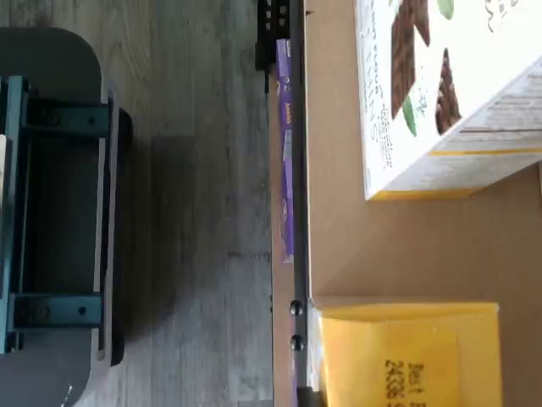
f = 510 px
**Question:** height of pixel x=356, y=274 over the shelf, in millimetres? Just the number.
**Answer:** 0

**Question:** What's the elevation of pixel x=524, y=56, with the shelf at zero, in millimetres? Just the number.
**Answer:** 163

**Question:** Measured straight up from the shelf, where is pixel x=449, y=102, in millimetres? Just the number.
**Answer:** 124

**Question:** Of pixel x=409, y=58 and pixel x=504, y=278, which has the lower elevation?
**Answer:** pixel x=504, y=278

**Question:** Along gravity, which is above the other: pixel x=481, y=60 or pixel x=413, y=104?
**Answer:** pixel x=481, y=60

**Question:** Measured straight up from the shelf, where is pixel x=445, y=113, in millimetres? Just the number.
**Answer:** 120

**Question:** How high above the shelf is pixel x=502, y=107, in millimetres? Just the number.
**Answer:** 138

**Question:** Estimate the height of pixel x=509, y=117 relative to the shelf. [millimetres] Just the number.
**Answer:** 129

